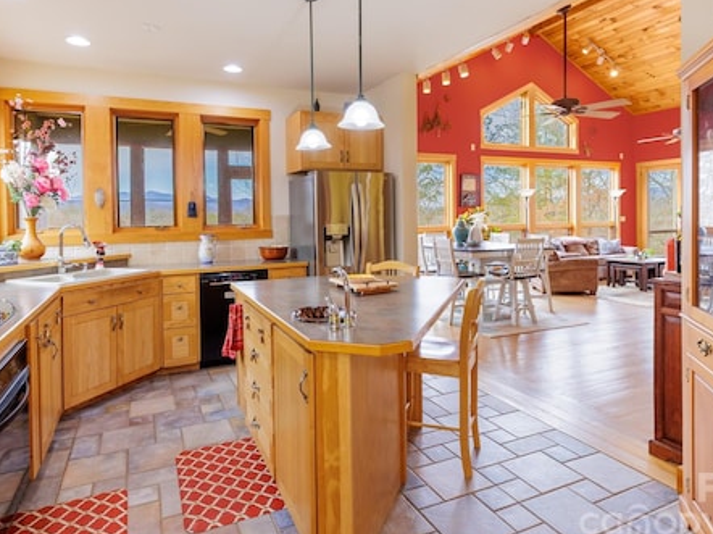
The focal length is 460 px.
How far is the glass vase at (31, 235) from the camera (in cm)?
348.6
